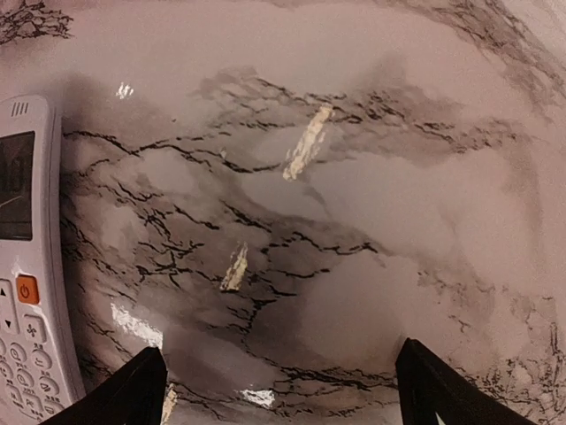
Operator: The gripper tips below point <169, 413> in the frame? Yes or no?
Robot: no
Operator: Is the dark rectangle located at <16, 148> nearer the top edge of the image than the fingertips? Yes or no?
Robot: yes
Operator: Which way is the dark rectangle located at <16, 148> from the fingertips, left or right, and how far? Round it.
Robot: left by 0.09 meters
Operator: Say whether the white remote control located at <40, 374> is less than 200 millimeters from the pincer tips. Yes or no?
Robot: yes
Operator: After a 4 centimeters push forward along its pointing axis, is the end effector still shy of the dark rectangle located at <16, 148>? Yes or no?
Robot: no
